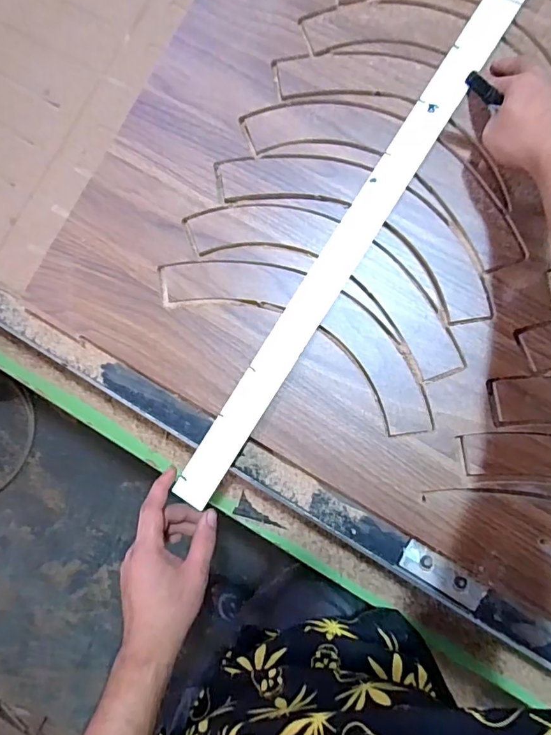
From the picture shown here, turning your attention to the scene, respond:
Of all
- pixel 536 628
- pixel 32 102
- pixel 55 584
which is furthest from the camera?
pixel 55 584

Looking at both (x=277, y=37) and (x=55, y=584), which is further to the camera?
(x=55, y=584)

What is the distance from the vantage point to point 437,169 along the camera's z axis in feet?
1.769

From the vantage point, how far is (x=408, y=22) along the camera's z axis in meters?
0.554

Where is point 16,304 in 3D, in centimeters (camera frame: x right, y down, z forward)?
(-33.3, -8.1, 61.1)

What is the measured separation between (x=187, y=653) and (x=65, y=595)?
1.445 ft

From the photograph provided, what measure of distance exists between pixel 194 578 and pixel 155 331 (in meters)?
0.274

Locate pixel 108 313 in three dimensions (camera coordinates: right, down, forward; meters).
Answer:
(-0.202, -0.066, 0.577)

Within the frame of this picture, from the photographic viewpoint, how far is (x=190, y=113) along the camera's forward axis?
22.87 inches

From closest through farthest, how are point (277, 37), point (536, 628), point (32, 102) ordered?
point (536, 628) → point (277, 37) → point (32, 102)

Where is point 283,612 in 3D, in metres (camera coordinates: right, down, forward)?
(0.010, 0.310, 0.611)

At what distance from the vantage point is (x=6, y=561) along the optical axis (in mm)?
1521

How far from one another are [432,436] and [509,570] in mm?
158

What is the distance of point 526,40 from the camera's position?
534 millimetres

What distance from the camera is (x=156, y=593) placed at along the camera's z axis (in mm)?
464

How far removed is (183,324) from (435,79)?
40.3cm

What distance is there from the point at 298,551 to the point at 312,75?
0.607 meters

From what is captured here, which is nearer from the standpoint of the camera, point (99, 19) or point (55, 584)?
point (99, 19)

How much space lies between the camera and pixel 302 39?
0.565 m

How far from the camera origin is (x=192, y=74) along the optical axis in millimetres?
582

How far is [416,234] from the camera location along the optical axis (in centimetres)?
53.9

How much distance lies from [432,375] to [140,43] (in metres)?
0.545
